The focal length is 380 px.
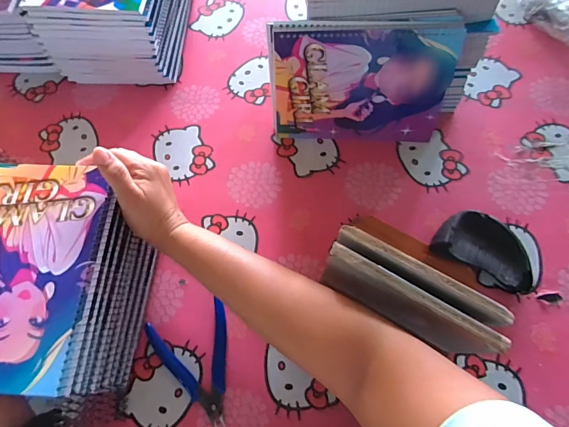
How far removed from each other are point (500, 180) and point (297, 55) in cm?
28.9

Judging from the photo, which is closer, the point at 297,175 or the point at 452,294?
the point at 452,294

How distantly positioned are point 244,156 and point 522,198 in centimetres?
34.3

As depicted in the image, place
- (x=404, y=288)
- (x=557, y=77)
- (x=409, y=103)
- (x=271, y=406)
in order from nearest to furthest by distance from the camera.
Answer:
(x=404, y=288), (x=271, y=406), (x=409, y=103), (x=557, y=77)

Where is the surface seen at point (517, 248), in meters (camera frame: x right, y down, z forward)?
(0.252, 0.036, 0.419)

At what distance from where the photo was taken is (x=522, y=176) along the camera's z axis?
46.8 centimetres

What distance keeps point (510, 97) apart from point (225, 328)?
46.7cm

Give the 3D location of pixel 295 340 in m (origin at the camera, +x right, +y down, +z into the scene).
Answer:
(0.009, 0.105, 0.324)

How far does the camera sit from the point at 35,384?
301 millimetres

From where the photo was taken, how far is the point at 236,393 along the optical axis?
39.7 centimetres

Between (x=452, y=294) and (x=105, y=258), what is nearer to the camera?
(x=452, y=294)

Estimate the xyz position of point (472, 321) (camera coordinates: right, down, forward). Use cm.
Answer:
(14.4, 8.3, 30.1)

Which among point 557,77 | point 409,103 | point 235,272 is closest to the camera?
point 235,272

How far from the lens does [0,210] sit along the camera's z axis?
351mm

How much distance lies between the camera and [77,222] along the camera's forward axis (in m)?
0.35

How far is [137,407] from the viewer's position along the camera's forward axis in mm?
392

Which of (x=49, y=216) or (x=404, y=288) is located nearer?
(x=404, y=288)

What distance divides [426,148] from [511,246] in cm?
15.0

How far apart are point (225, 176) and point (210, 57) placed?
0.20m

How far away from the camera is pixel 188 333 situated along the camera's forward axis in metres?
0.42

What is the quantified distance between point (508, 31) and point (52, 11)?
0.62m

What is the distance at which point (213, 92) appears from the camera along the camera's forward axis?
52.5 cm

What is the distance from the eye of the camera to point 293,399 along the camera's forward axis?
392mm
